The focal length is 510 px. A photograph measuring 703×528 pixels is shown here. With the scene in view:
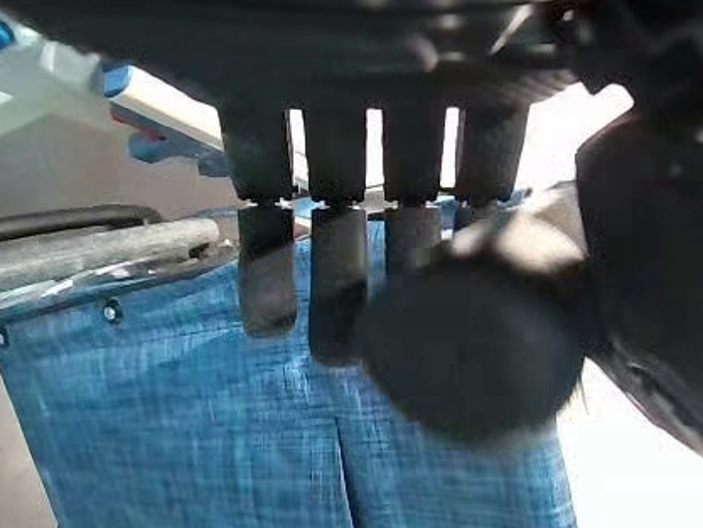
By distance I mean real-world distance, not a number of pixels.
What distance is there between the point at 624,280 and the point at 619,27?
0.103 ft

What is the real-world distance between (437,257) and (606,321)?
2.7 cm

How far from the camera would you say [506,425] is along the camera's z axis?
7.3 cm

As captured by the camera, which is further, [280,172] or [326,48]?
[280,172]

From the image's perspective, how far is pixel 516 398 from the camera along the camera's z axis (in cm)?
7.2

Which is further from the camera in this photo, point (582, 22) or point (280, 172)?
point (280, 172)

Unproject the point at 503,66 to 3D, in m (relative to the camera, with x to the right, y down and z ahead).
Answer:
(0.022, -0.028, 0.072)

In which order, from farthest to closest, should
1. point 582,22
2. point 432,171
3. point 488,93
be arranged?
point 432,171 → point 488,93 → point 582,22

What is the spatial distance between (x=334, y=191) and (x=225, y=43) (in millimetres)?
67

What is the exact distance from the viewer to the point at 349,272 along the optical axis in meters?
0.133

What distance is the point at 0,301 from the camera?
29.6cm

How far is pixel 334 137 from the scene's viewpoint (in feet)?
0.377

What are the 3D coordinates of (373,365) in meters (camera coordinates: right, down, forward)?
(0.004, 0.017, 0.086)

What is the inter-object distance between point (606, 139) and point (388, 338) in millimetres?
44

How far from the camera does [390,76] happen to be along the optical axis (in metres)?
0.073

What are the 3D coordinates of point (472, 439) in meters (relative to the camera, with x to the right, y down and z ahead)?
(0.018, 0.027, 0.075)

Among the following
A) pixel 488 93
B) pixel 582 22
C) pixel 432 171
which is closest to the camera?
pixel 582 22

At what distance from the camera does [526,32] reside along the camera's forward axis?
2.50 inches

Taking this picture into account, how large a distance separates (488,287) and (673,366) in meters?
0.027

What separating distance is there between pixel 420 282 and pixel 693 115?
0.043 m

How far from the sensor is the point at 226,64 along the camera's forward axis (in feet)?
0.227

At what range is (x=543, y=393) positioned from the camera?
70mm

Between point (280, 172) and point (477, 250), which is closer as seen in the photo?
point (477, 250)
